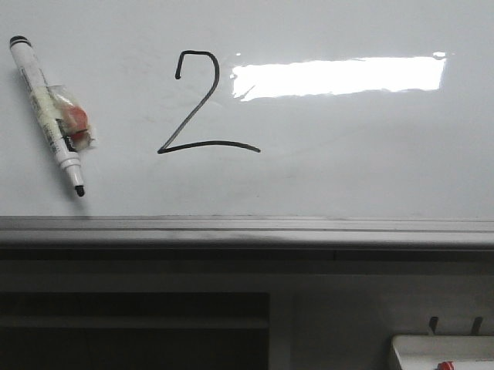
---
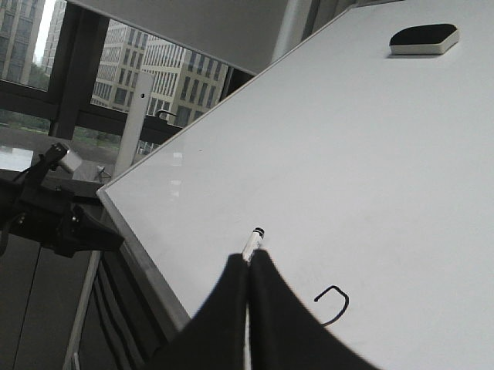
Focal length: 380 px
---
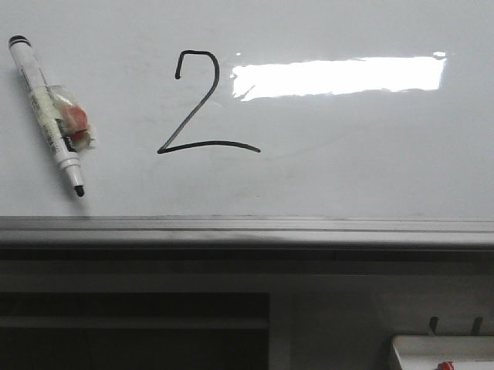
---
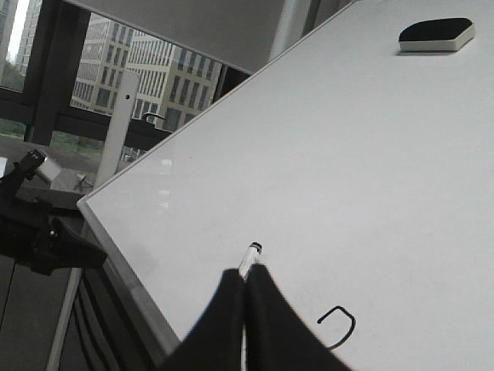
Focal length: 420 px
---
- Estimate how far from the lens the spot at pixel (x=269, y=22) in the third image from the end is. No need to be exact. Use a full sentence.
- From the lens, the spot at pixel (x=269, y=22) in the third image from the end is about 72 in away.
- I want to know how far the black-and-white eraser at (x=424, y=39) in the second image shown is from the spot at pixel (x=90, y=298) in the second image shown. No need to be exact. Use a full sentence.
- distance from the black-and-white eraser at (x=424, y=39) in the second image shown to the spot at pixel (x=90, y=298) in the second image shown is roughly 36 in
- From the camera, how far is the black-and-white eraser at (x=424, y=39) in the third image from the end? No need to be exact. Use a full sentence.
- The black-and-white eraser at (x=424, y=39) in the third image from the end has a depth from the camera of 26 in.
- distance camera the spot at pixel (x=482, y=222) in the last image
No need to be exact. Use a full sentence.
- The z-distance from the camera to the spot at pixel (x=482, y=222) in the last image is 15 in.
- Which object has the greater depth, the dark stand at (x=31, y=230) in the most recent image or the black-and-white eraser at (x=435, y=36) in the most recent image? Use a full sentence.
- Out of the dark stand at (x=31, y=230) in the most recent image and the black-and-white eraser at (x=435, y=36) in the most recent image, the one further from the camera is the black-and-white eraser.
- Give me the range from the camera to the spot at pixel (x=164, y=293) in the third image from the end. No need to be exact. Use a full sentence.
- The distance from the camera to the spot at pixel (x=164, y=293) in the third image from the end comes out to 19 in.
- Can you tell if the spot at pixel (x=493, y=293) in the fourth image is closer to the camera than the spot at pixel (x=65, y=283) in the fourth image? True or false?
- true
